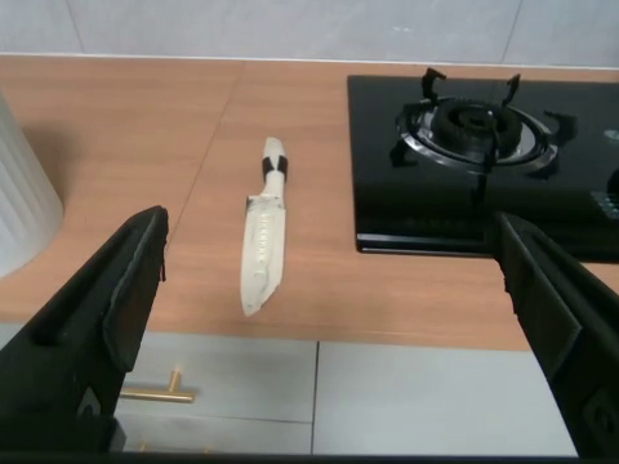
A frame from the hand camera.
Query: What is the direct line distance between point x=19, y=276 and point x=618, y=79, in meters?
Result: 0.962m
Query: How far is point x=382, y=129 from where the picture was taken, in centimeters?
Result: 57.7cm
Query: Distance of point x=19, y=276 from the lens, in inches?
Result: 15.3in
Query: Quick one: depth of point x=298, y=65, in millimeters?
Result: 720mm
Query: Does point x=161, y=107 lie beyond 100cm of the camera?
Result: nope
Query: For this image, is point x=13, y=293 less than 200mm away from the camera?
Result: nope
